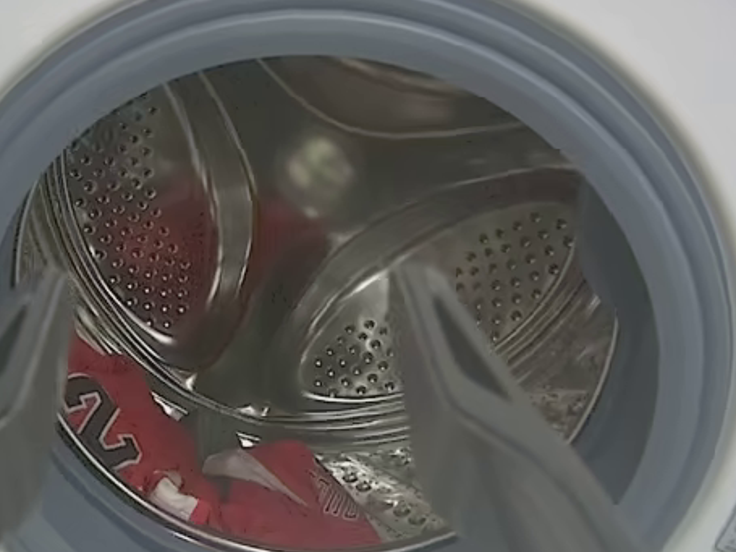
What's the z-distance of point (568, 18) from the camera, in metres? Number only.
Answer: 0.292
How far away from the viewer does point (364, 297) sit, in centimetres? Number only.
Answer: 74.8
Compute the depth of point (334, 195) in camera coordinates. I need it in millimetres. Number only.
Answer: 714
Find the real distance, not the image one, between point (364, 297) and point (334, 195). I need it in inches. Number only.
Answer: 4.0
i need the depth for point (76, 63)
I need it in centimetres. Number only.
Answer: 29.1
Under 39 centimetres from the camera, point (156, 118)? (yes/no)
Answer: No
